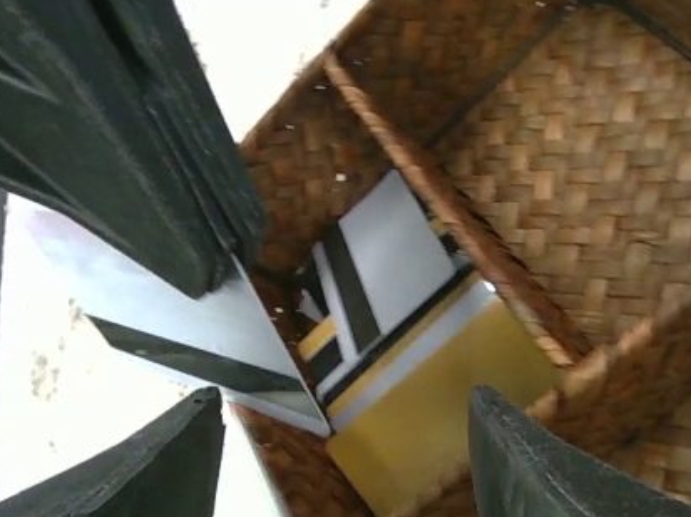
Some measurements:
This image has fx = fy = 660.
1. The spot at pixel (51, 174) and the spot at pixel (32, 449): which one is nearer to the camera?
the spot at pixel (51, 174)
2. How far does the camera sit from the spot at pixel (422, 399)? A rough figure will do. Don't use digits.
nine inches
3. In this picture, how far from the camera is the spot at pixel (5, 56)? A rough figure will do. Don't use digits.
four inches
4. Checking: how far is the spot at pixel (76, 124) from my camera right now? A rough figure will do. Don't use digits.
four inches
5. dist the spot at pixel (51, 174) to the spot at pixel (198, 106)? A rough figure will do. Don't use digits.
one inch
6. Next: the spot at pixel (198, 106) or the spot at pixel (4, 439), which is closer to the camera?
the spot at pixel (198, 106)
